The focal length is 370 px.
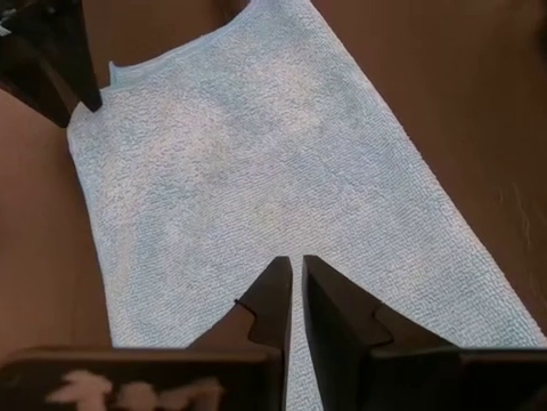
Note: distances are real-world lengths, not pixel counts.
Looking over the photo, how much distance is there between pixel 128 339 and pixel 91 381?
19.9 cm

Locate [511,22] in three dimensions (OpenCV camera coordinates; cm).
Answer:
(15.1, -11.7, 24.0)

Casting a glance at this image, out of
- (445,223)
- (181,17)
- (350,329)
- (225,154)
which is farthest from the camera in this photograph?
(181,17)

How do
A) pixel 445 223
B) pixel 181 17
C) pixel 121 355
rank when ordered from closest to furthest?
pixel 121 355 < pixel 445 223 < pixel 181 17

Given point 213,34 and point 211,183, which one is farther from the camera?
point 213,34

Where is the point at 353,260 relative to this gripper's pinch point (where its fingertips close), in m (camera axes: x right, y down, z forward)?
(0.037, 0.011, 0.092)

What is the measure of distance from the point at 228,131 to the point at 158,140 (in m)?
0.053

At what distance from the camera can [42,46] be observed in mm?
234

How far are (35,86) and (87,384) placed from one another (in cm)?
30.1

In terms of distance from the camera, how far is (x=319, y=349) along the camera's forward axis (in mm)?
85

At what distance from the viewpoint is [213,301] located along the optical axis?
209 millimetres

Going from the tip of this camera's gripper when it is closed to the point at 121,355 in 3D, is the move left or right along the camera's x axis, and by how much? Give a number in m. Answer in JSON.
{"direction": "left", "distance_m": 0.020}

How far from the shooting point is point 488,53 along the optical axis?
0.771 feet

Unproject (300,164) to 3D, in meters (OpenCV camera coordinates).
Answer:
(0.016, -0.025, 0.232)

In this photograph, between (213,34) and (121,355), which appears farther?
(213,34)

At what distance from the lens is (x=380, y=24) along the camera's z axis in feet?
0.866

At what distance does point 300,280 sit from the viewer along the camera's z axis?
7.61 inches

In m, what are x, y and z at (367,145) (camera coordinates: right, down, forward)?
(0.057, -0.036, 0.227)

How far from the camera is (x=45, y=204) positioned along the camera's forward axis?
0.268m

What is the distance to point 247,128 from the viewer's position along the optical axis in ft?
0.829

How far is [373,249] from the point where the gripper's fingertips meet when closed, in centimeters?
10.4

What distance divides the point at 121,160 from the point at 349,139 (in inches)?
6.39

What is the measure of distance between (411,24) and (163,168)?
19.8 cm

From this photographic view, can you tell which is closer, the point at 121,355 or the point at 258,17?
the point at 121,355

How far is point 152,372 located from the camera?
0.035m

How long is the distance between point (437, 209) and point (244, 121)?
5.31 inches

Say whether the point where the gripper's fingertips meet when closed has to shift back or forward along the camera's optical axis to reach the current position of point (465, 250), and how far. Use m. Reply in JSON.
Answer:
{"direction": "forward", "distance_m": 0.081}
